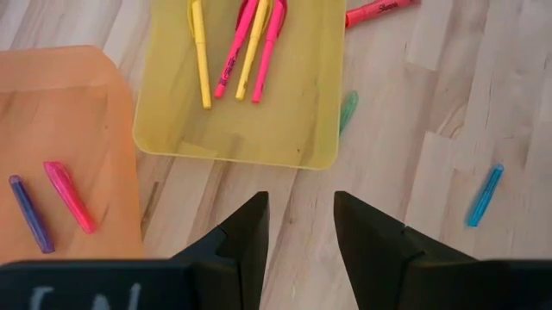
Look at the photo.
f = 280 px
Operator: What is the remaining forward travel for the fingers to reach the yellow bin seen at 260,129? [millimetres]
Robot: 219
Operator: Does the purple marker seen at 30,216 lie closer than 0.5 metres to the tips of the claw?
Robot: Yes
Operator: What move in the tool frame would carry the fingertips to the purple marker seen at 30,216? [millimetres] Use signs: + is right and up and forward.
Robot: -262, -96, 146
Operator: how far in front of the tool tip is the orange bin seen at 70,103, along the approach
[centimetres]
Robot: 21
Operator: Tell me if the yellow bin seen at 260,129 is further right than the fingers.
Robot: No
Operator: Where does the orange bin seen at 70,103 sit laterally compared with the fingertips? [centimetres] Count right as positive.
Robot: -24
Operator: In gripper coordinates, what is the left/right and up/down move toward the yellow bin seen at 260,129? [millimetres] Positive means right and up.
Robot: -32, -25
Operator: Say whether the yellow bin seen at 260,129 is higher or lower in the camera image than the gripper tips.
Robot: Higher
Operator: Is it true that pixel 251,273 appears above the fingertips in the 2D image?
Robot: No
